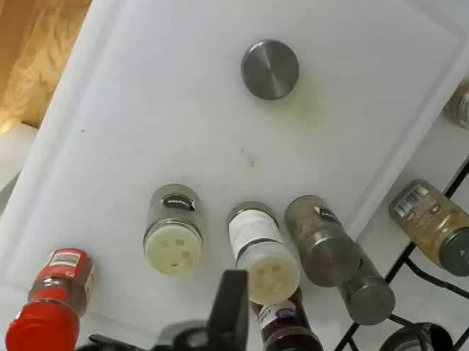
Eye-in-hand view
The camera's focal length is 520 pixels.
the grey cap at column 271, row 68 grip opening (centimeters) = 4
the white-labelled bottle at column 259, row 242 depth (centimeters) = 39
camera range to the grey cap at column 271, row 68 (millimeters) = 400
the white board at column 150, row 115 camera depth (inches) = 16
